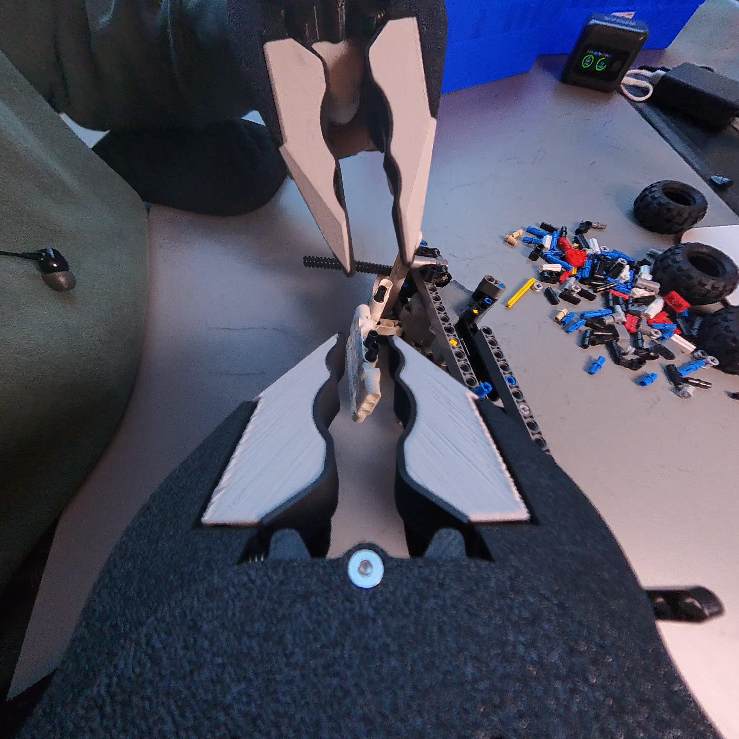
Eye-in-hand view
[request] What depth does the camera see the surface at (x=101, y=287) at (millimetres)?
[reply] 194 millimetres
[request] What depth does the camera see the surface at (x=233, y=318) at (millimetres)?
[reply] 231 millimetres
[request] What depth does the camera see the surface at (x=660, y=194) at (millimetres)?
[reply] 285 millimetres
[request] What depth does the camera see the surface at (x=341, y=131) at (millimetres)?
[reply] 193 millimetres
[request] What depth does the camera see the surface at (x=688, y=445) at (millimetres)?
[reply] 205 millimetres
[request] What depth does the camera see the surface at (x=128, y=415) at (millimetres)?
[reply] 195 millimetres
